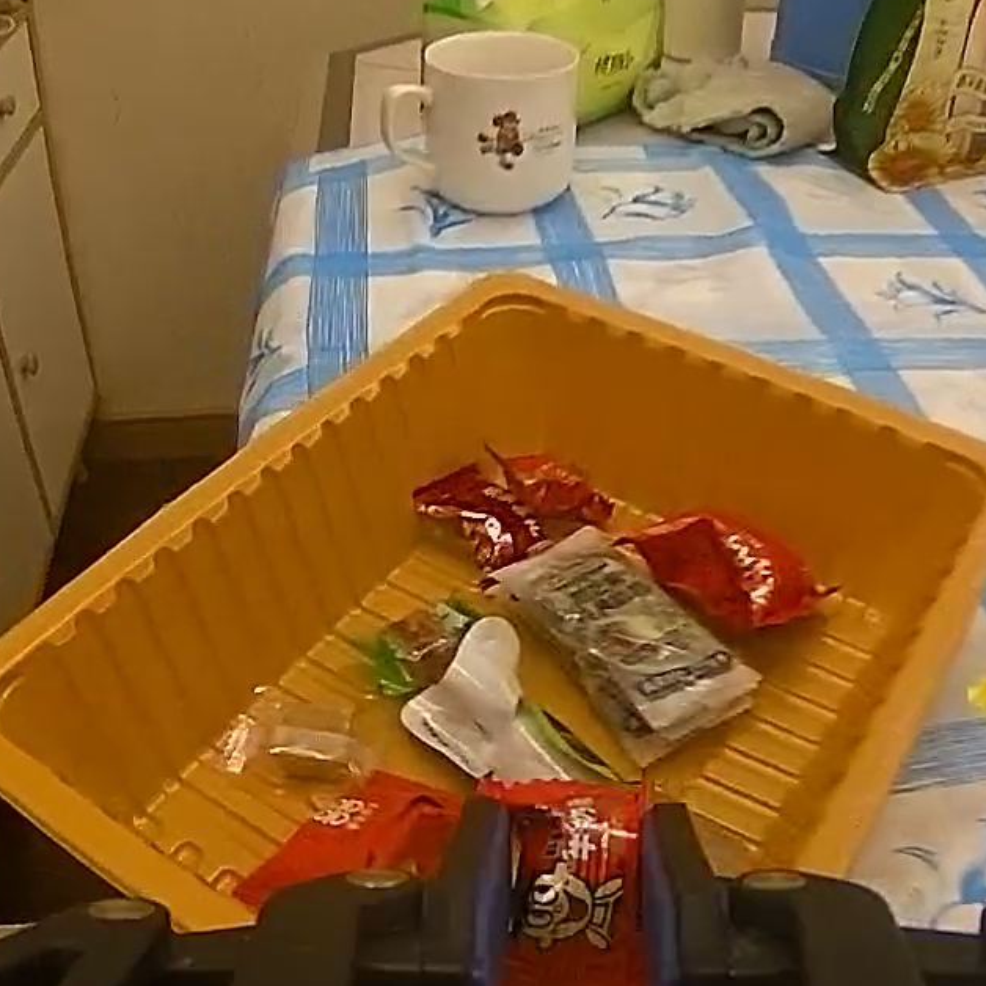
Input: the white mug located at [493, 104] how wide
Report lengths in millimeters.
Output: 103 mm.
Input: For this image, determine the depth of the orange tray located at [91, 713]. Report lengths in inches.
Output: 12 in.
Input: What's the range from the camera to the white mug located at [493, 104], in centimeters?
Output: 57 cm.
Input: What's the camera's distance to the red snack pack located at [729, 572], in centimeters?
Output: 38 cm.
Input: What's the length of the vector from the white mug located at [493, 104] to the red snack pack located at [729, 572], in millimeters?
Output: 315 mm.
